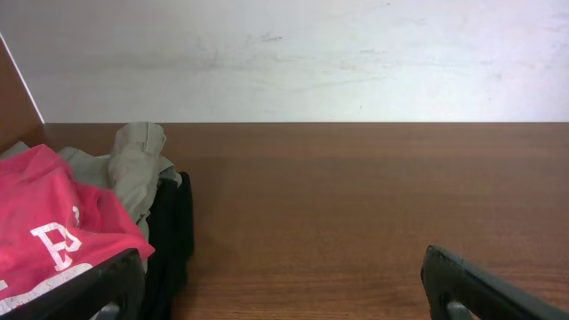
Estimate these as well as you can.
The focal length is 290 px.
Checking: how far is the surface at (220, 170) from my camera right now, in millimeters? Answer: ~462 mm
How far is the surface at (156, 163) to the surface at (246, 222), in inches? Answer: ~5.0 in
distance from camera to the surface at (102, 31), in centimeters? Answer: ~55.2 cm
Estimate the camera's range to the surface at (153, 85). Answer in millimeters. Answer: ~599 mm
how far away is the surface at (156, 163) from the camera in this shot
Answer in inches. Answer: ~12.9 in
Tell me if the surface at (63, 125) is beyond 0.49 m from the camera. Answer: Yes
